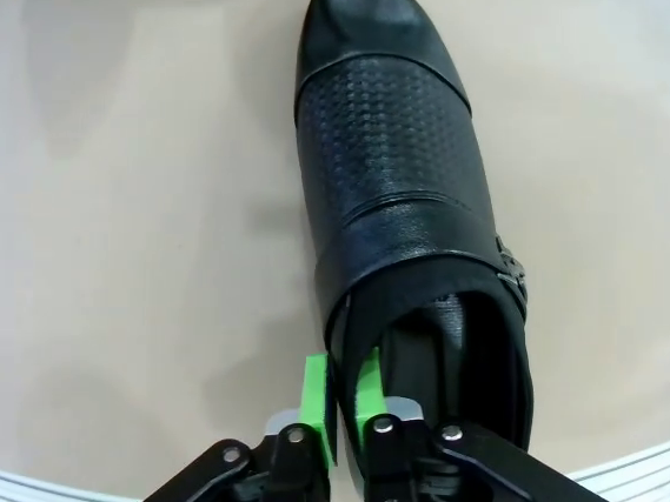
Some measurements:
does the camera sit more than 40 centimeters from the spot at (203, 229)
No.
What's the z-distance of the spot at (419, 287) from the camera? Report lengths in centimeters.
12.1 centimeters.
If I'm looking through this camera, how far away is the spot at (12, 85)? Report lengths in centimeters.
18.9 centimeters.
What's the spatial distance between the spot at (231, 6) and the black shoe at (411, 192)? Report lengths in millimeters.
154 millimeters.
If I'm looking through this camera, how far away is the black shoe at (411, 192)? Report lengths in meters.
0.137 meters.
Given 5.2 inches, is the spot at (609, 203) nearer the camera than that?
No.
